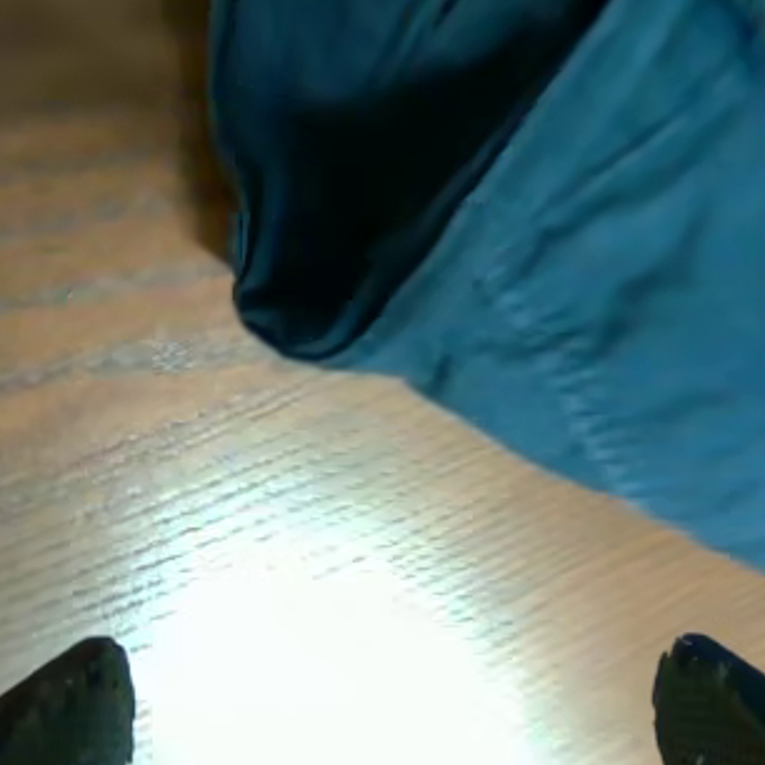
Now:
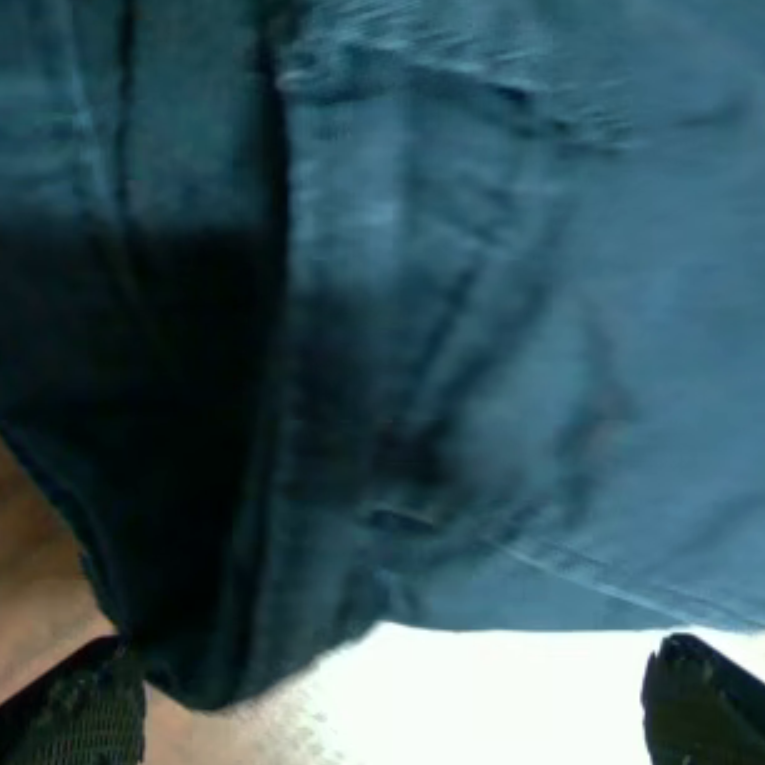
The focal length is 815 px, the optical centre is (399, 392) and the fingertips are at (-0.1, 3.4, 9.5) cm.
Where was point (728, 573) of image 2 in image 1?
[660, 451]
